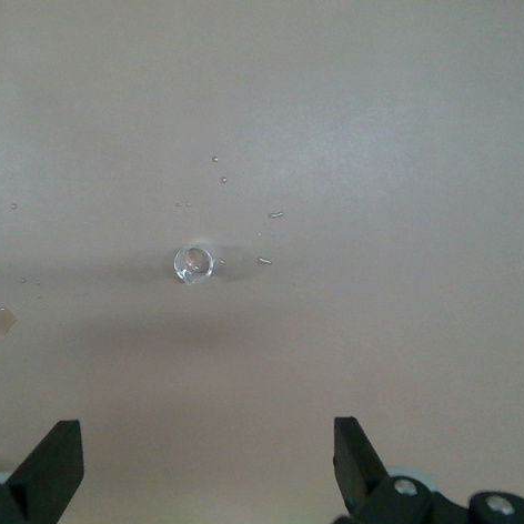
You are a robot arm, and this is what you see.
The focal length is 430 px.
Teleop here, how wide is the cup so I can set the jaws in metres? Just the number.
0.060
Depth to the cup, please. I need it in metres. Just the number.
0.622
